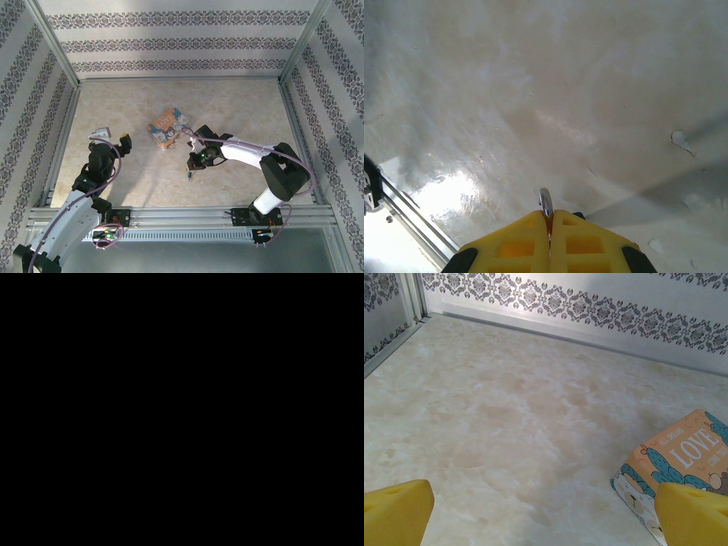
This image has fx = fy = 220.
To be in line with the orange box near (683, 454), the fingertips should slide 16.5 centimeters to the right.
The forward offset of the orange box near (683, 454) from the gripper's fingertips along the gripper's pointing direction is 14.5 centimeters.
